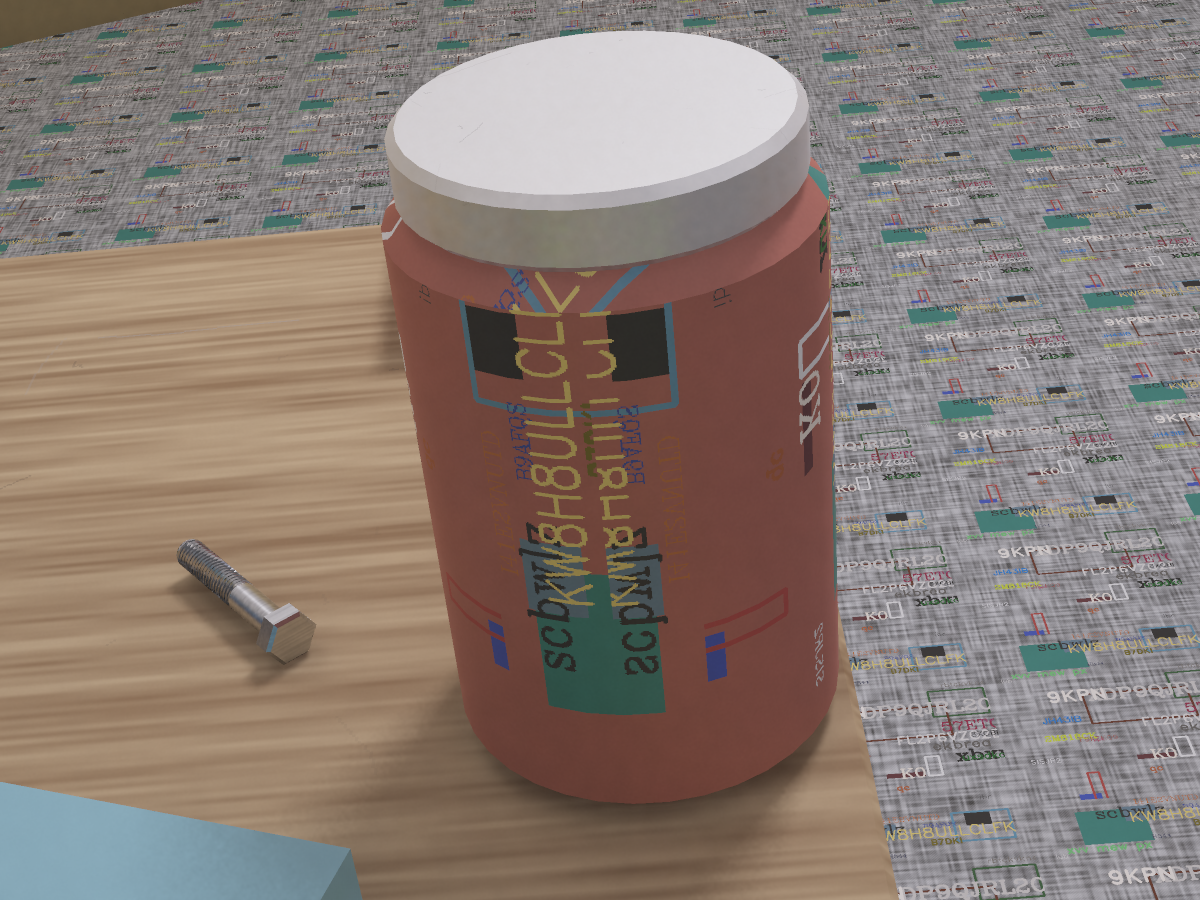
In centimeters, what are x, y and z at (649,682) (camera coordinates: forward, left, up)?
(35.4, -1.0, -4.6)

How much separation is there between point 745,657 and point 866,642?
57.66 inches

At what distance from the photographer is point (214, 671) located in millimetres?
431

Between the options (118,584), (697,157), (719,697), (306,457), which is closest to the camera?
(697,157)

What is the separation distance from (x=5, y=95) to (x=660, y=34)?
125.45 inches

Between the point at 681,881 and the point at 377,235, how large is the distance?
12.61 inches

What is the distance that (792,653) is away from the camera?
367mm

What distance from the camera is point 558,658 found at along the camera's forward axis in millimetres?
355

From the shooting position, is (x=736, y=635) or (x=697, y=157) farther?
(x=736, y=635)

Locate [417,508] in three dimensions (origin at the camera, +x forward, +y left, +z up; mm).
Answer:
(481, 49, -16)

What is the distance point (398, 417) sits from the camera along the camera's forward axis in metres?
0.52

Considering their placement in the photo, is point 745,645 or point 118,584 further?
point 118,584

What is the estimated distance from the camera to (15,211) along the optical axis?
9.366 feet

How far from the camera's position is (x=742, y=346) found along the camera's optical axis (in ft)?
1.05

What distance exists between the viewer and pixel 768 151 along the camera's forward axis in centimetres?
31.1

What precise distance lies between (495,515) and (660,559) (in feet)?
0.11

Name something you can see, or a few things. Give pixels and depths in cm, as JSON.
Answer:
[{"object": "bolt", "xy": [250, 603], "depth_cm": 43.6}]

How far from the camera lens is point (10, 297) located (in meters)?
0.61
